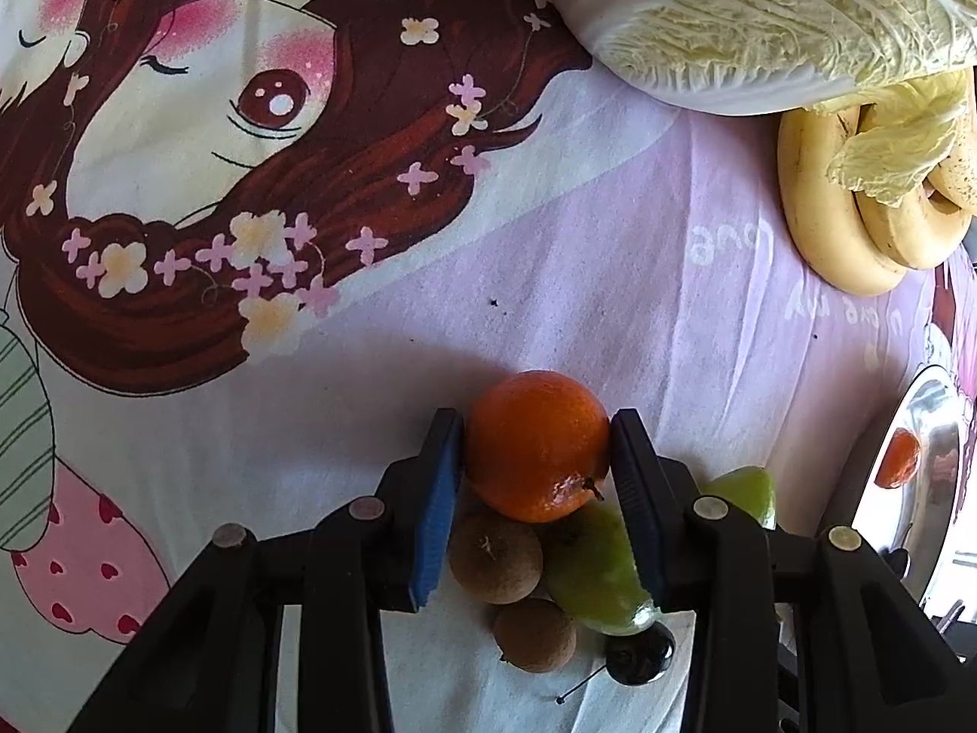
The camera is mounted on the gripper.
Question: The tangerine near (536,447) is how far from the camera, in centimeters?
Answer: 10.1 cm.

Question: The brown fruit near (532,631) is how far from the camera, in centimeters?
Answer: 10.7 cm.

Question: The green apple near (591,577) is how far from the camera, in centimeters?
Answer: 10.6 cm.

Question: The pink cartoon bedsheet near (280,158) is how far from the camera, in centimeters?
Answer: 10.6 cm.

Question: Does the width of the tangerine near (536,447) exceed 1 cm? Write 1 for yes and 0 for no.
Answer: 1

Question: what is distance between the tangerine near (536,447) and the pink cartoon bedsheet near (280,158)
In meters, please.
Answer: 0.098 m.

